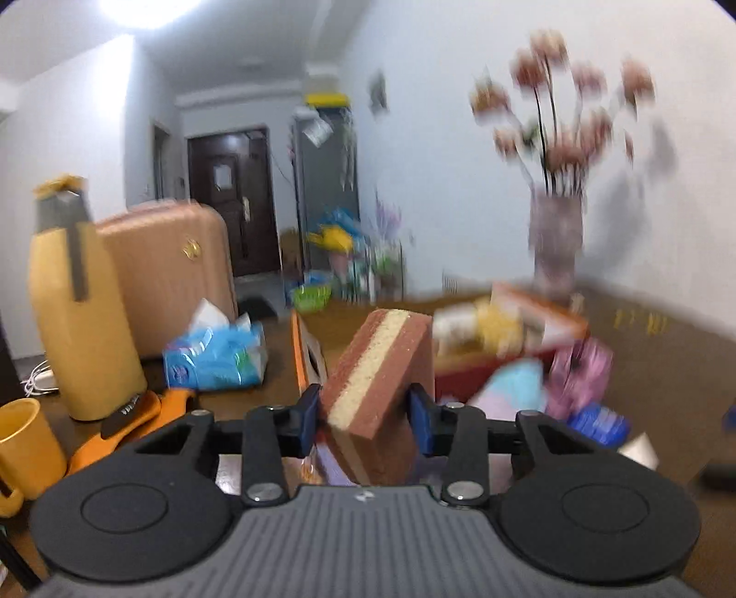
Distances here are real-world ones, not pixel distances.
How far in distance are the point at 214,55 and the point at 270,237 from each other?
259.4 cm

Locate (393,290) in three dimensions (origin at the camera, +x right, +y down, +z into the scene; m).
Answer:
(0.177, -0.114, 2.296)

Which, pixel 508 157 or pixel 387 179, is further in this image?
pixel 387 179

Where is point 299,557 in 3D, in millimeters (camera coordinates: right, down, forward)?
(-10, 38, 42)

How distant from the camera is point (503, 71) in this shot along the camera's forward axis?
93.3 cm

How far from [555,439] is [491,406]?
7.54 inches

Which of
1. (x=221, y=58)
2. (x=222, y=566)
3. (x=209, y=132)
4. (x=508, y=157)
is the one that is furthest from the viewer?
(x=209, y=132)

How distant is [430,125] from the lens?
1541mm

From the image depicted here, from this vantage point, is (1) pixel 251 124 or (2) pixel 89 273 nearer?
(2) pixel 89 273

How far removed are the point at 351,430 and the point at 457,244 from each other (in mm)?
1518

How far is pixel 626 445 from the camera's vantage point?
24.5 cm

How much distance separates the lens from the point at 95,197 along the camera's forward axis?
1.966 meters

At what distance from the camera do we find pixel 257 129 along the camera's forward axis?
411.5 centimetres

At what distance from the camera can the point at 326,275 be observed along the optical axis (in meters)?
2.989

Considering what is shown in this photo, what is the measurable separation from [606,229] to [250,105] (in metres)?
4.685

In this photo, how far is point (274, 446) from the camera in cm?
7.8

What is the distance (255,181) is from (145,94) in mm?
2137

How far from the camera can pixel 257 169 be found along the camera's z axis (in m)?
4.281

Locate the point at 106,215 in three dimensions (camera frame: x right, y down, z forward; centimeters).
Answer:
(-201.9, -71.6, 204.0)

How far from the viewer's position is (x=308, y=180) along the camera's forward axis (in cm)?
290.2

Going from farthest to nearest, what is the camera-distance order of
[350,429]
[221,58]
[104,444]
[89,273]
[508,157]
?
[221,58], [508,157], [89,273], [104,444], [350,429]

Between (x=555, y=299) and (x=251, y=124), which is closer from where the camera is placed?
(x=555, y=299)

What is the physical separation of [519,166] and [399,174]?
1124mm
